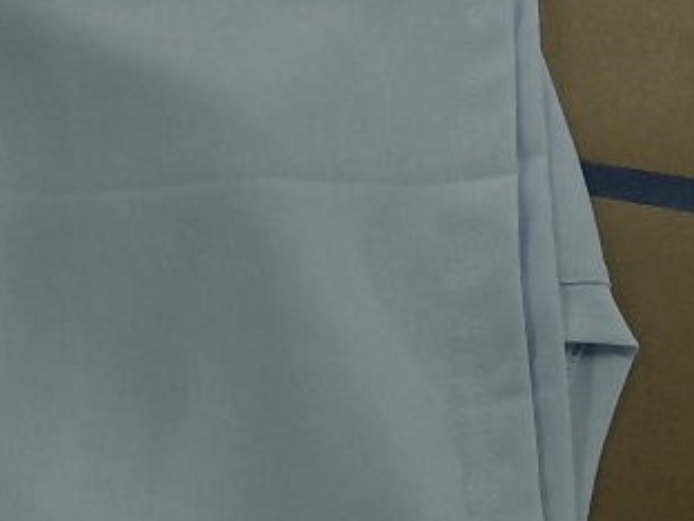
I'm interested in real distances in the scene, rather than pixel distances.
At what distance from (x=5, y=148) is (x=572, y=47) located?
0.554 ft

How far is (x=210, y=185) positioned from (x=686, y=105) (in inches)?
5.48

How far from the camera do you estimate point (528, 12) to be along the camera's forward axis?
0.992 feet

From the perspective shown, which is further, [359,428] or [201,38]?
[201,38]

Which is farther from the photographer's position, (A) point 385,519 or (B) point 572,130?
(B) point 572,130

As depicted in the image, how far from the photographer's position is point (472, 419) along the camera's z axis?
278mm

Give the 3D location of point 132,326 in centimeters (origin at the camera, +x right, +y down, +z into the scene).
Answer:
(-6.0, 1.9, 29.0)

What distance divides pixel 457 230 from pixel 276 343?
60 mm

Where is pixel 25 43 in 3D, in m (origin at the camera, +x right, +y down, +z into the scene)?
(-0.096, -0.065, 0.312)

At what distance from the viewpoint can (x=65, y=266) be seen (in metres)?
0.295

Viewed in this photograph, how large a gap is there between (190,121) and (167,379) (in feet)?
0.247

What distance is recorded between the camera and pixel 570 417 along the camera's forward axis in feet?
0.907

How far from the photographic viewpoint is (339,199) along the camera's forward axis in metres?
0.293

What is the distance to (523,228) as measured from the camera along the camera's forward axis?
0.944ft

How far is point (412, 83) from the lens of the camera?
0.300m

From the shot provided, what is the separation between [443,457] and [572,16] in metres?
0.135

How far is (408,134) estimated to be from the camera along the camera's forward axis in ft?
0.972

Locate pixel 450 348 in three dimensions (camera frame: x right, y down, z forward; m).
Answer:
(0.029, 0.024, 0.283)

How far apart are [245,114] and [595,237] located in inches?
4.18

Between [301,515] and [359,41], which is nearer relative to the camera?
[301,515]

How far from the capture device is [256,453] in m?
0.280
